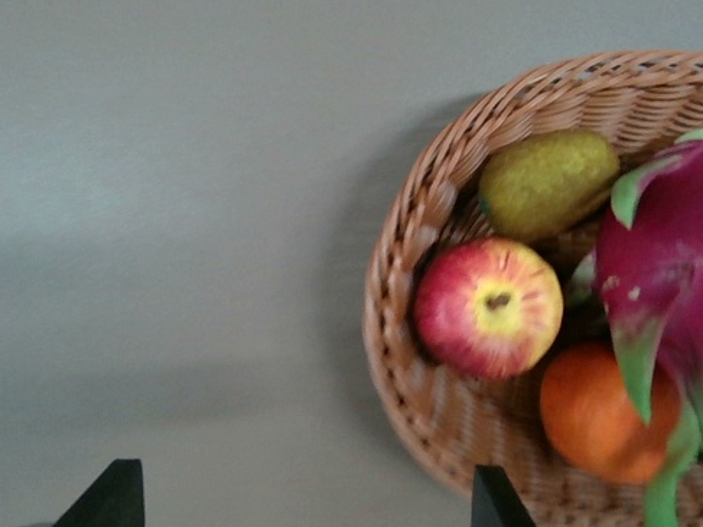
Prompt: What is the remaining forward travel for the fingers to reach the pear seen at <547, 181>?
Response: That'd be 108 millimeters.

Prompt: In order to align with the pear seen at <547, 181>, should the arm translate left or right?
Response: From what I can see, right.

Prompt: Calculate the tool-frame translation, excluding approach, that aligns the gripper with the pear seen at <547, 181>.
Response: You'd move 106 millimeters right and 102 millimeters up.

